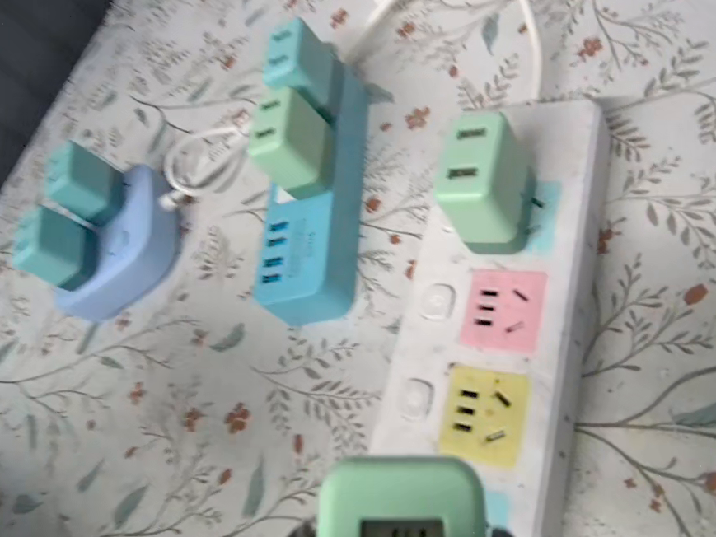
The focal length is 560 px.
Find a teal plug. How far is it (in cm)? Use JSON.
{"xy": [84, 186], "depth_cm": 38.7}
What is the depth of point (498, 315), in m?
0.235
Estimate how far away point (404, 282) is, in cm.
30.3
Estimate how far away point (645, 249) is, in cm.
24.9
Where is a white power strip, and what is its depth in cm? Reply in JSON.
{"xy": [458, 313], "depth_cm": 24.5}
